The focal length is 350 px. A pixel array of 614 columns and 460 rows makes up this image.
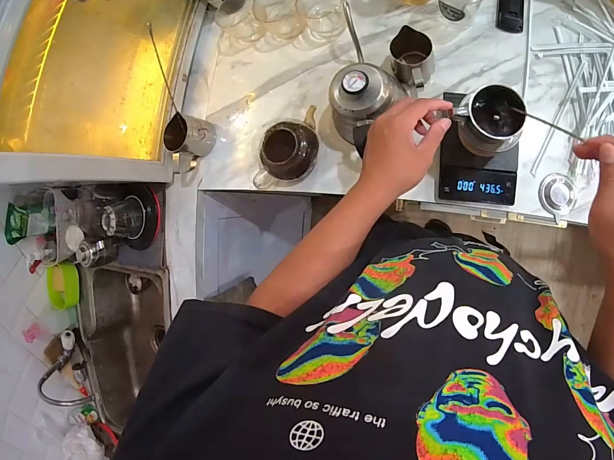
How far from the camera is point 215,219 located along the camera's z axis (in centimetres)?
77.5

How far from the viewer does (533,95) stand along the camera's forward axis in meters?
0.491

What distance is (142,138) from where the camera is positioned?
0.597 m

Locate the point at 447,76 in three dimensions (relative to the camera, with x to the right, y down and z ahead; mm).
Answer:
(226, -278, 543)

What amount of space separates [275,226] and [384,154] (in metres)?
0.714

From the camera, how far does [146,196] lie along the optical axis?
70.7 cm

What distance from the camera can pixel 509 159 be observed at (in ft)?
1.608

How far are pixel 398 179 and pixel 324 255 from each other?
0.121m

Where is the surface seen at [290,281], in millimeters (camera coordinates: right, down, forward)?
(-19, 55, 379)

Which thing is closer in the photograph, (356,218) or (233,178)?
(356,218)

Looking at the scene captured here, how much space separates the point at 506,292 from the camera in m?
0.293

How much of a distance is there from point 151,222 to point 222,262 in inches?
7.83

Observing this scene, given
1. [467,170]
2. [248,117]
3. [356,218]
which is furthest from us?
[248,117]

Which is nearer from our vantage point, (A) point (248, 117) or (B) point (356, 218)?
(B) point (356, 218)

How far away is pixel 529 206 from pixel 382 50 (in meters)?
0.380

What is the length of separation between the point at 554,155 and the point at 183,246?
736 mm

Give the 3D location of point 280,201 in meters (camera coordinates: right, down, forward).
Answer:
(-0.083, -0.087, 1.078)

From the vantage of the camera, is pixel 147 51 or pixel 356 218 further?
pixel 147 51

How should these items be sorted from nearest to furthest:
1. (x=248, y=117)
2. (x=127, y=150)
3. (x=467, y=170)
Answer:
1. (x=467, y=170)
2. (x=127, y=150)
3. (x=248, y=117)

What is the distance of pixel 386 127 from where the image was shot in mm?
390

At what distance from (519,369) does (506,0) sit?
2.086 feet

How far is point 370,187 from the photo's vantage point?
394mm

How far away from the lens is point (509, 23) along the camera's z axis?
1.590 ft
